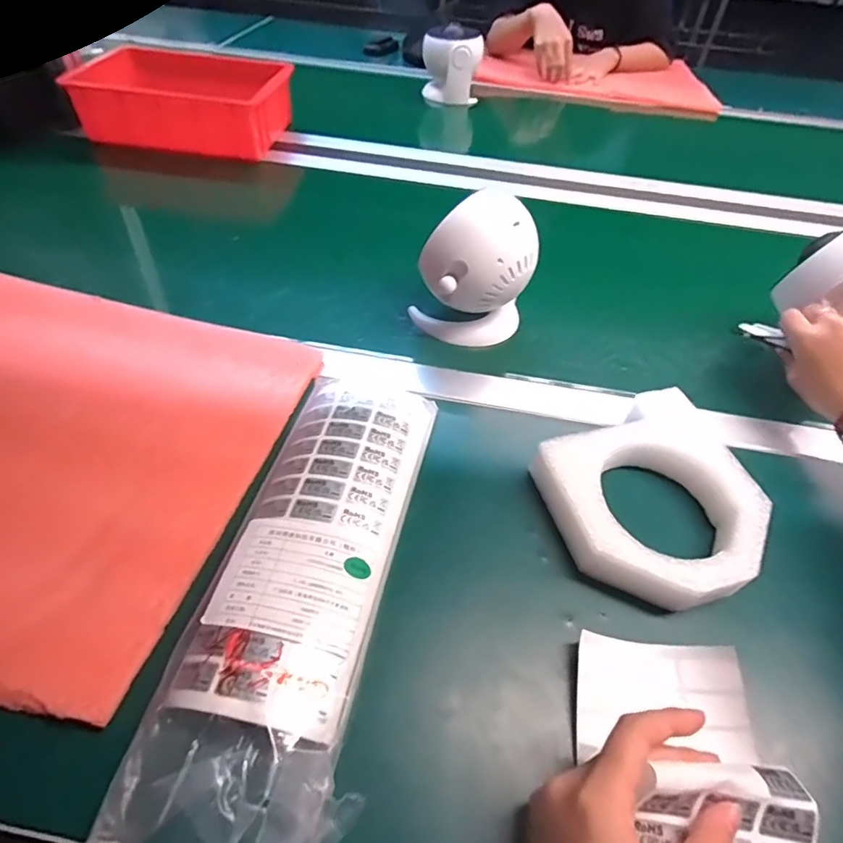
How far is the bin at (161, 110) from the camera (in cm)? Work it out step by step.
Edge pixels: (57, 82), (292, 111)
Physical size ≈ 38.7 cm
Apparent size = √((292 - 57)² + (111 - 82)²) = 237 px
Focal length ≈ 510 px
Depth = focal length · physical size / apparent size = 510 · 38.7 / 237 = 83.3 cm
